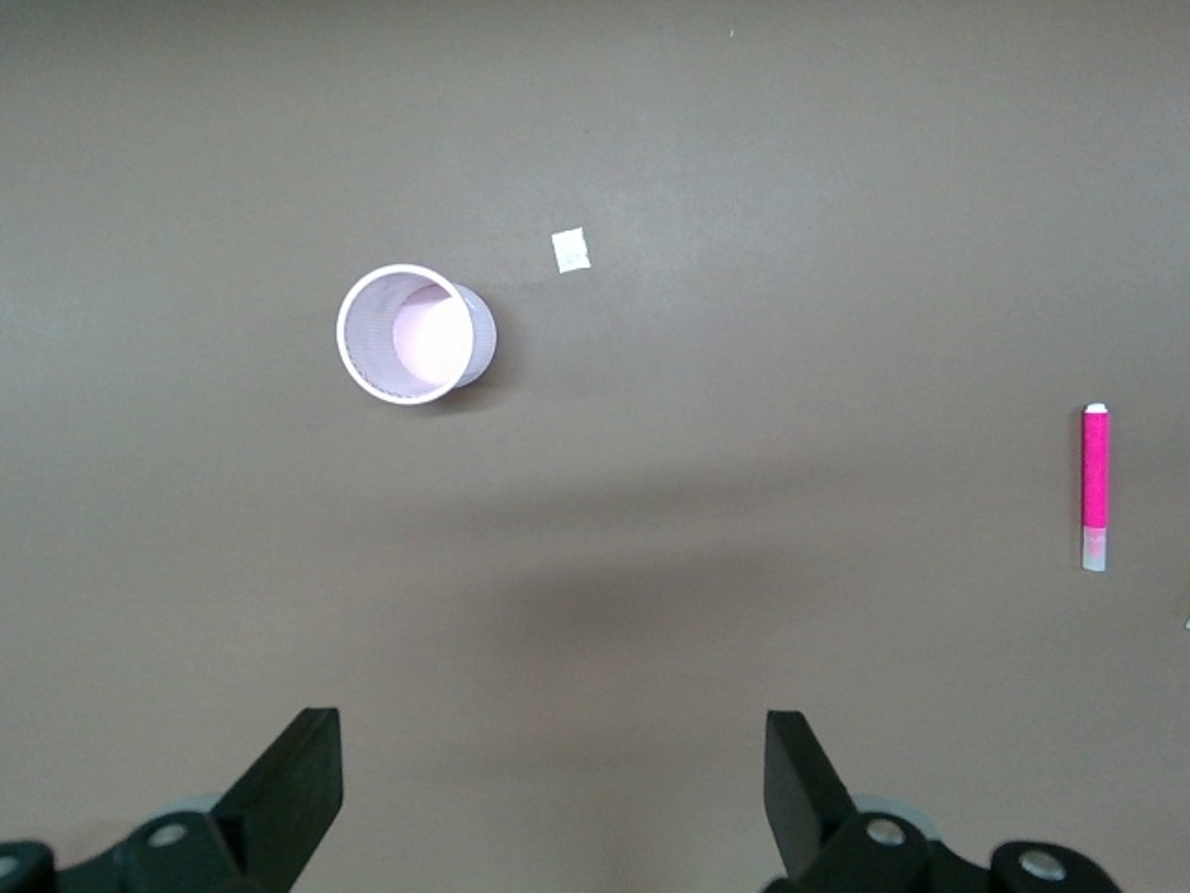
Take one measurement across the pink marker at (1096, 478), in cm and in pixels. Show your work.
Physical size ~ 13.4 cm
Edge pixels: (1096, 404), (1096, 570)
Size in the image = 570 - 404 = 166 px
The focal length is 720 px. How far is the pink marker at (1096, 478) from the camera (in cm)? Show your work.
Distance = focal length * physical size / size in the image = 720 * 13.4 / 166 = 58.1 cm
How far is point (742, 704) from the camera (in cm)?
60.7
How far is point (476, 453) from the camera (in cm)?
58.1
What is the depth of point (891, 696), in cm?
60.0
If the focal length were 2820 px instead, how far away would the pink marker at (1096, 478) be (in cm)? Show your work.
Distance = focal length * physical size / size in the image = 2820 * 13.4 / 166 = 227.6 cm
